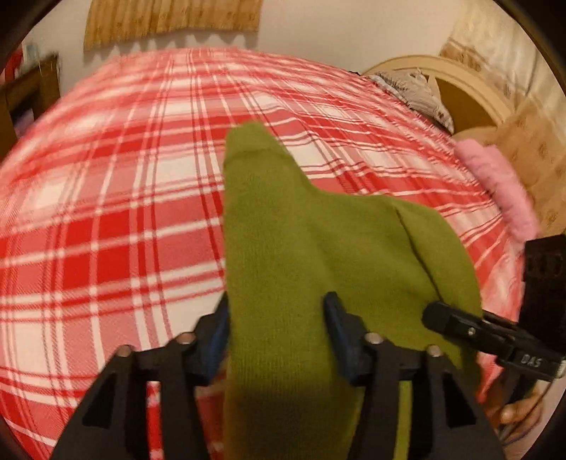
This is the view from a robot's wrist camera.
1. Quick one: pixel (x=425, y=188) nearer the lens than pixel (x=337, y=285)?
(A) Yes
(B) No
B
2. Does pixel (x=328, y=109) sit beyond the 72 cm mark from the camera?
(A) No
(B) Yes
A
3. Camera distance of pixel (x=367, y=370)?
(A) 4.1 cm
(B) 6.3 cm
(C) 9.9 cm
B
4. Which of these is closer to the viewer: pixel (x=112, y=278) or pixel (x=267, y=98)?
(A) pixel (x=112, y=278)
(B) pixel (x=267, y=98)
A
